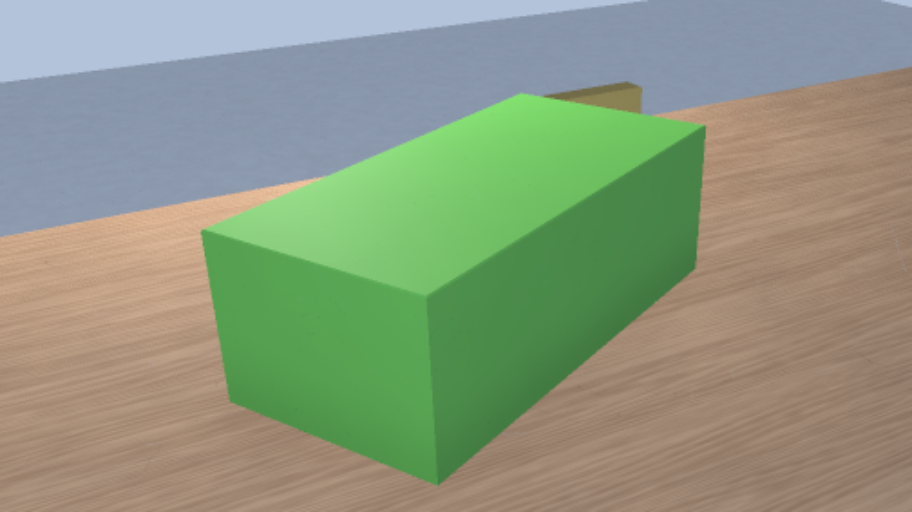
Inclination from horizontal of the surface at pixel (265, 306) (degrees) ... 90
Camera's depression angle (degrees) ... 24
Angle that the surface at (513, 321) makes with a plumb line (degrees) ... 0
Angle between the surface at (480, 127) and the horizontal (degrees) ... 0
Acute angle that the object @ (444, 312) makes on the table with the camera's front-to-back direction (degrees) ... 38
